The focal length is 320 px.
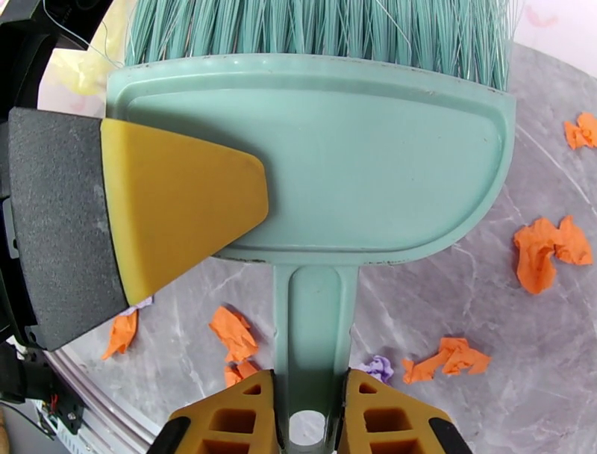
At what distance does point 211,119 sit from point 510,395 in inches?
12.45

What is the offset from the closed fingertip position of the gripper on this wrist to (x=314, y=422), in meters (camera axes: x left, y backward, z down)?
(-0.005, -0.157, 0.129)

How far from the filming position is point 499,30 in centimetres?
7.0

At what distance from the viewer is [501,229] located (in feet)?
0.91

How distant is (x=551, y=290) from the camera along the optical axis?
23.9cm

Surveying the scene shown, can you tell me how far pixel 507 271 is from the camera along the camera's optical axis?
26.1cm

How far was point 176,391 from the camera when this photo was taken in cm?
28.1

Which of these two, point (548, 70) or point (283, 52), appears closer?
point (283, 52)

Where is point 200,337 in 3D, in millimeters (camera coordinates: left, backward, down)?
(111, -301, 114)

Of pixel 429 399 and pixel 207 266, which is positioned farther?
pixel 207 266

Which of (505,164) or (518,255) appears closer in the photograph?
(505,164)

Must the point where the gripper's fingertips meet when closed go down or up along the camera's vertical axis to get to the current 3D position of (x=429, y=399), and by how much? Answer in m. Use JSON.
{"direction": "down", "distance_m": 0.104}

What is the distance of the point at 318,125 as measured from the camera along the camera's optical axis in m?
0.07

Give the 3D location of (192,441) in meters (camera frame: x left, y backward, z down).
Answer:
(0.026, -0.054, 0.048)

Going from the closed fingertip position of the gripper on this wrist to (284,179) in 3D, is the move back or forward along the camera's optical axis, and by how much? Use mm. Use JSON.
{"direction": "back", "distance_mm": 17}

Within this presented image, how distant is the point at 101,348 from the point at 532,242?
0.52 m

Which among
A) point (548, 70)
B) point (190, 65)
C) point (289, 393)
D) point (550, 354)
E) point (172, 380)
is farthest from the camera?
point (548, 70)

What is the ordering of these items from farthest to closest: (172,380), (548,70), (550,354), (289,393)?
(548,70) → (172,380) → (550,354) → (289,393)

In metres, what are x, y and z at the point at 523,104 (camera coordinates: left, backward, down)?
(-0.300, -0.328, -0.170)

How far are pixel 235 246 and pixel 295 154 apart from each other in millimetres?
26

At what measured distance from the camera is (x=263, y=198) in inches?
2.71

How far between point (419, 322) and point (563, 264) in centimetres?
18.0

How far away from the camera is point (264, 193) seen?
6.9 cm

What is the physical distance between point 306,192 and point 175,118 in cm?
3.7

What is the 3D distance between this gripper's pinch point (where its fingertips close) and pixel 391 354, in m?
0.20

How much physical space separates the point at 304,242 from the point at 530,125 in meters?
0.40

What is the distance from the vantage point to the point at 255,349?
0.27 meters
